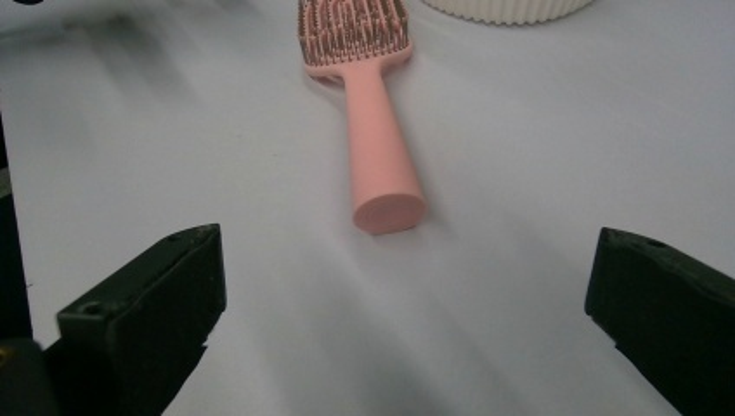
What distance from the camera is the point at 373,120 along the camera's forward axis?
0.580ft

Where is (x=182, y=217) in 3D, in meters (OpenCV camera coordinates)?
(-0.093, 0.005, 0.189)

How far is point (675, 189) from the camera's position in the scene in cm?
16.3

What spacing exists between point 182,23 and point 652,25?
343mm

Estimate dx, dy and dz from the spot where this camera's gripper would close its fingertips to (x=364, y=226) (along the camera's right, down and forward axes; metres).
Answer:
(-0.010, 0.001, 0.045)

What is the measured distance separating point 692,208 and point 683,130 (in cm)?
4.8

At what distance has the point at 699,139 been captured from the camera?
0.582 ft

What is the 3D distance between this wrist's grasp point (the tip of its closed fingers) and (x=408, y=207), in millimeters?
40

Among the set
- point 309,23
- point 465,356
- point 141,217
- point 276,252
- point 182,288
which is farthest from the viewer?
point 309,23

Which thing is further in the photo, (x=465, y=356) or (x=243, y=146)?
(x=243, y=146)

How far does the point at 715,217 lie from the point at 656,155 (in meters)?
0.037

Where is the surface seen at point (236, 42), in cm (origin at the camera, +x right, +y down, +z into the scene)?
(-9.9, -12.5, 28.4)

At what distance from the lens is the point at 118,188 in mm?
208

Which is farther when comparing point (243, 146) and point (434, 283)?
point (243, 146)

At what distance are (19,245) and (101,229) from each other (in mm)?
49

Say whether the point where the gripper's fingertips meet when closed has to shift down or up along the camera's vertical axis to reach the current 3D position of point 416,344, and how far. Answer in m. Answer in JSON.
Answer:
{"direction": "down", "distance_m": 0.044}

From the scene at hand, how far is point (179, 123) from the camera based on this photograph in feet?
0.766

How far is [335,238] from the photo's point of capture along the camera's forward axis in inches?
6.71

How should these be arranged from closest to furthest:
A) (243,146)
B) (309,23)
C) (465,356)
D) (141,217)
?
(465,356)
(141,217)
(243,146)
(309,23)

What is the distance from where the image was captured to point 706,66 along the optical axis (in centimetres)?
20.6

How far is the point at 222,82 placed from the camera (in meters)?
0.255

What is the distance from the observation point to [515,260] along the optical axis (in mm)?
153

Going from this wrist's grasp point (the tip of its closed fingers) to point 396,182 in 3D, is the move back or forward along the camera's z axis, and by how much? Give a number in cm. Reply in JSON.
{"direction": "forward", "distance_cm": 3.5}

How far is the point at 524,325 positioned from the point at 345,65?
6.36 inches

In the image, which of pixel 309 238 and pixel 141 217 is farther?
pixel 141 217

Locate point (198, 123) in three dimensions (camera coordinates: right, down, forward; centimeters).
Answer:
(-10.4, -5.2, 23.1)
